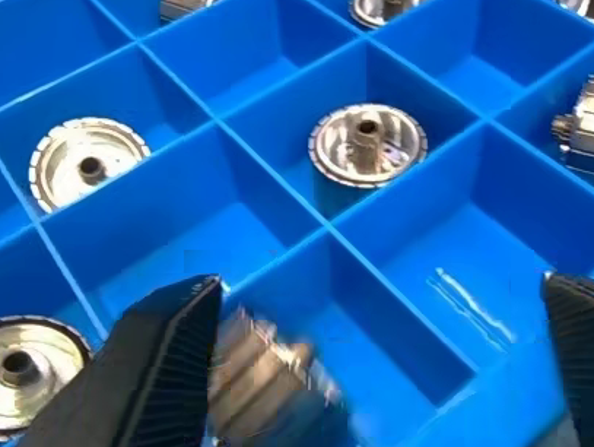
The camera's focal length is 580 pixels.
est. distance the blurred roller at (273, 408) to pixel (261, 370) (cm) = 0.8
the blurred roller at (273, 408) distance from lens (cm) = 12.3
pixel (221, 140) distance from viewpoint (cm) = 17.1
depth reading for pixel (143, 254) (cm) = 18.1
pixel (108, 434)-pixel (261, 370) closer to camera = pixel (108, 434)
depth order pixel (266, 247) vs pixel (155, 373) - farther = pixel (266, 247)
